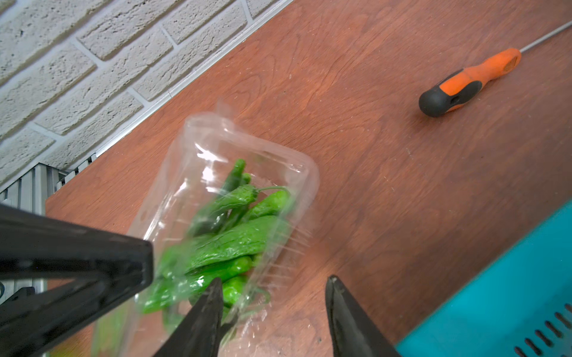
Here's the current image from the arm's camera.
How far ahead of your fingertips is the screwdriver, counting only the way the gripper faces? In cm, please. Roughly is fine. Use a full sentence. Ignoring sideways offset, the screwdriver is ahead of the fingertips along the gripper's pointing direction by 14 cm.
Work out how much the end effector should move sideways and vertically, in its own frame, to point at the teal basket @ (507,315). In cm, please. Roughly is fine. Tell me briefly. It's 16 cm right and 6 cm down.
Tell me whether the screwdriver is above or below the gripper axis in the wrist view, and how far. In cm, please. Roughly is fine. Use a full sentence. In the eye-in-hand camera, the up/down gap between the gripper's aim and the screwdriver is 7 cm up.
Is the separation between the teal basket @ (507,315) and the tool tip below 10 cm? No
